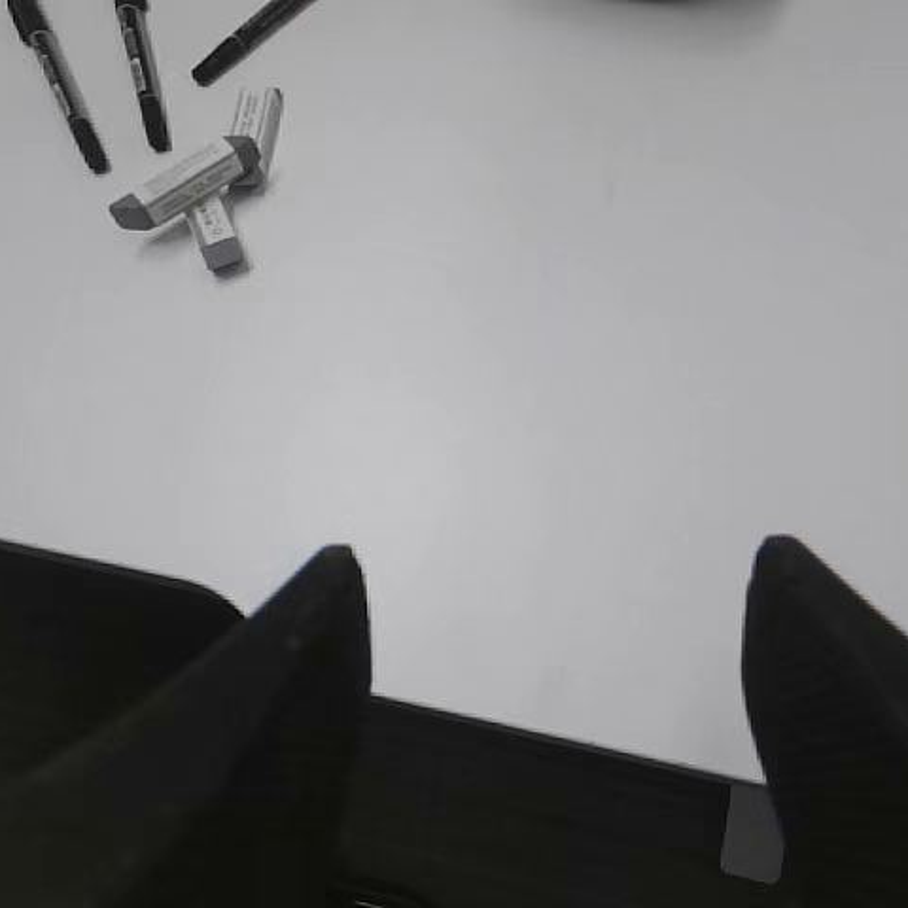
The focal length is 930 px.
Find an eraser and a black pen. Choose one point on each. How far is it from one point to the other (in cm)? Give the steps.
Eraser: at (216, 165), depth ~ 39.5 cm
Black pen: at (52, 65), depth ~ 44.2 cm
Offset across the image ~ 11.3 cm
Depth offset = 44.2 - 39.5 = 4.7 cm
Straight-line distance = sqrt(offset across the image**2 + depth offset**2) = sqrt(11.3**2 + 4.7**2) = 12.2 cm
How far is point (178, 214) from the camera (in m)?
0.40
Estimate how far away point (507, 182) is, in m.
0.42
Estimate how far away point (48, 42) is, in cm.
44.9
